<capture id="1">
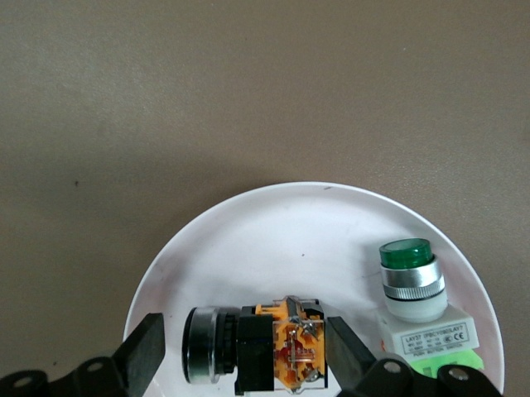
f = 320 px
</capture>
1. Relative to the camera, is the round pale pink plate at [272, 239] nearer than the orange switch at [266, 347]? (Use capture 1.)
nope
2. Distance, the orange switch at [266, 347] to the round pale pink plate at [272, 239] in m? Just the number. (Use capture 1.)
0.054
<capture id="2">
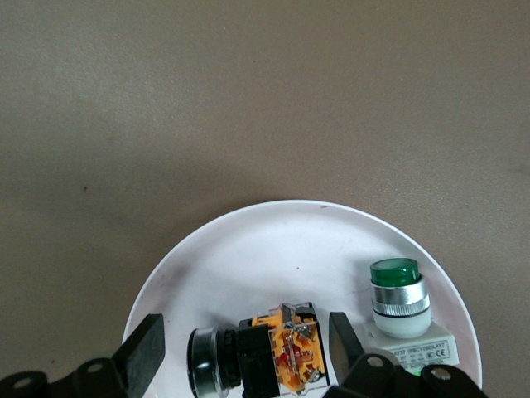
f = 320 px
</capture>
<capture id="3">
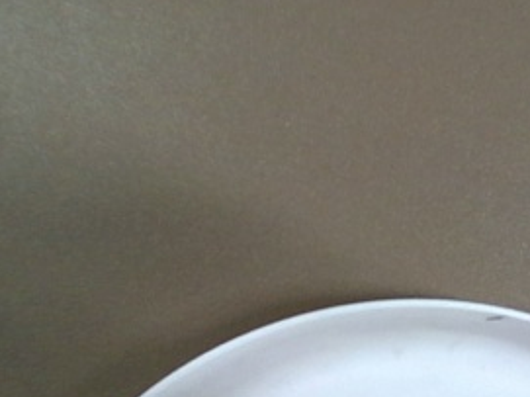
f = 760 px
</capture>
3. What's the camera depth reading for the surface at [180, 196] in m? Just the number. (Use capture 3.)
0.184
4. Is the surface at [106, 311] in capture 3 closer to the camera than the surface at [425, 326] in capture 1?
nope
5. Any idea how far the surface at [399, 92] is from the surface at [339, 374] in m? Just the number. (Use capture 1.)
0.138
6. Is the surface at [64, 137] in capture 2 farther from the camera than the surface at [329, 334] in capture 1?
yep
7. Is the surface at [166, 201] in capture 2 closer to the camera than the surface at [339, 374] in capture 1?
nope
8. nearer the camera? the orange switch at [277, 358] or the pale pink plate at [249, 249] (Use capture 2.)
orange switch
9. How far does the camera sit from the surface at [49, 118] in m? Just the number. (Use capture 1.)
0.174
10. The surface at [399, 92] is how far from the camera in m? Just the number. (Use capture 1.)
0.166
